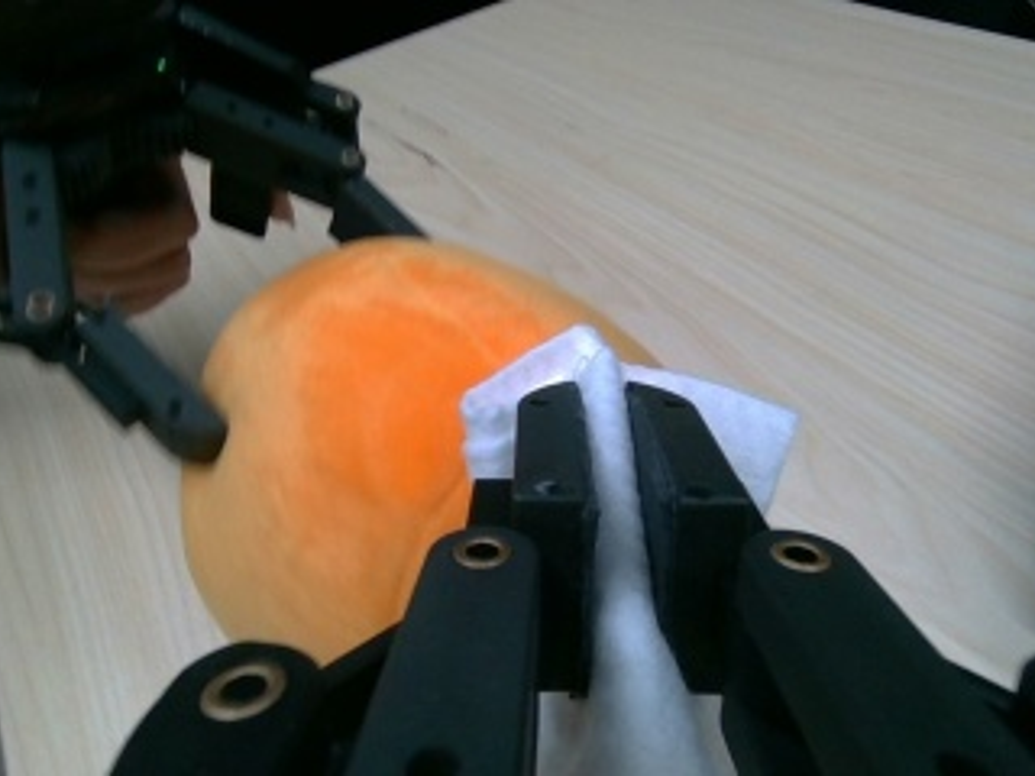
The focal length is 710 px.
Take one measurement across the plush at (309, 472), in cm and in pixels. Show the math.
Actual size: about 10.1 cm
Opposite edges: (199, 584), (513, 266)
Size in the image = sqrt((513 - 199)^2 + (584 - 266)^2) = 447 px
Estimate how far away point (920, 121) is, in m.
0.377
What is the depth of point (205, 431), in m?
0.149
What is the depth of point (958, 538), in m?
0.207
